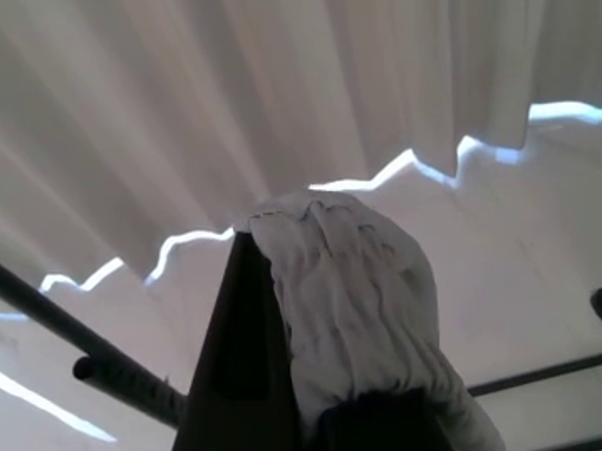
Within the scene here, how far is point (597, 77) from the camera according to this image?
132.3 centimetres

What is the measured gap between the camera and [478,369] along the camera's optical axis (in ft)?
3.784

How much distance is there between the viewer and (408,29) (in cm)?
107.0

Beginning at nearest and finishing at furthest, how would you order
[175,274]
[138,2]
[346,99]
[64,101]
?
[138,2]
[64,101]
[346,99]
[175,274]

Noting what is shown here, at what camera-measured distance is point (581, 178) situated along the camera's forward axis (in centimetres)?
133.4

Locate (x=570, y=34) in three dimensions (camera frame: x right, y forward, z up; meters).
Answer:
(0.550, 1.202, 0.393)

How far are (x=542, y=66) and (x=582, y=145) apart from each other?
10.00 inches

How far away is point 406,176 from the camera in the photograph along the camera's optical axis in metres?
1.435

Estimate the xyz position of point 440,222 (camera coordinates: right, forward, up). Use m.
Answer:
(0.328, 1.352, 0.006)

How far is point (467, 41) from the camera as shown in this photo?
3.682 ft

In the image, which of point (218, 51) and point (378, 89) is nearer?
point (218, 51)

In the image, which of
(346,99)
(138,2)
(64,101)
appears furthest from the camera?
(346,99)

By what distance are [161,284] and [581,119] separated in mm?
1123

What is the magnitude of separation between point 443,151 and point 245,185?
478mm

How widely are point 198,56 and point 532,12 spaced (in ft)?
2.047

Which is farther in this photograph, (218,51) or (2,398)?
(2,398)

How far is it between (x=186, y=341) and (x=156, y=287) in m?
0.190

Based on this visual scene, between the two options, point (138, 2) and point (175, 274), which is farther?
point (175, 274)

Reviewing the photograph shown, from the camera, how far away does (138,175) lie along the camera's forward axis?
4.108 ft

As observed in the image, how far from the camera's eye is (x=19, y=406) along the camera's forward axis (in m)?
1.329

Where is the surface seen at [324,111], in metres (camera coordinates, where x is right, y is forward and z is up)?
(0.048, 1.212, 0.248)

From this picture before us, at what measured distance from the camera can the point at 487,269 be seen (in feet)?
4.159

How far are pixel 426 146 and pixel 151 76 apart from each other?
0.677 m
